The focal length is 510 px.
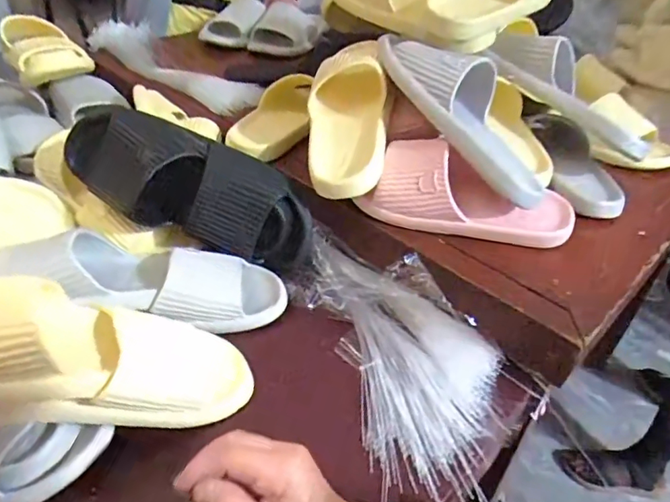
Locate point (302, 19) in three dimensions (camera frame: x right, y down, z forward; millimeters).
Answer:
(-65, -458, 1008)

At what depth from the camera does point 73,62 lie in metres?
0.776

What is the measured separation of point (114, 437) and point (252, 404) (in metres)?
0.117

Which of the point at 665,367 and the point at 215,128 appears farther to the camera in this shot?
the point at 665,367

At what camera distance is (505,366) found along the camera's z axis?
19.69 inches

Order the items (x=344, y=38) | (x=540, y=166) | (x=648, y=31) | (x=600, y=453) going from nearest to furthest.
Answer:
(x=540, y=166) → (x=344, y=38) → (x=648, y=31) → (x=600, y=453)

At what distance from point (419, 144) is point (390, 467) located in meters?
0.341

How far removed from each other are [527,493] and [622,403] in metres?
0.450

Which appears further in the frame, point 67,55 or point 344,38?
point 344,38

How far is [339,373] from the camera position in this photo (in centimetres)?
50.6

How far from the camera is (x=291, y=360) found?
512 millimetres

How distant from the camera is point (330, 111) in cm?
61.4

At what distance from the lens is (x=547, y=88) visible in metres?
0.620

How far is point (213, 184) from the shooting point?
1.842ft

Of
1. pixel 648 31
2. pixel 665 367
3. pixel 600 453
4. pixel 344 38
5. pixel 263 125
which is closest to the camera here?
pixel 263 125

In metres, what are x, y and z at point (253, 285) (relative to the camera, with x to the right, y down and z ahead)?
(-0.091, 0.039, 0.570)

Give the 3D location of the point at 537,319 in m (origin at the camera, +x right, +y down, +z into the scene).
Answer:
(0.188, 0.064, 0.466)

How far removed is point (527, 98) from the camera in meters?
0.660

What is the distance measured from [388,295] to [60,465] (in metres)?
0.335

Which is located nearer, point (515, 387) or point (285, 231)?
point (515, 387)

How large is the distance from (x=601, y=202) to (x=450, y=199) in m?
0.207

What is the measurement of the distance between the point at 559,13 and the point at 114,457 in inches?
33.52

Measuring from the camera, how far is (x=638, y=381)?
1453 mm
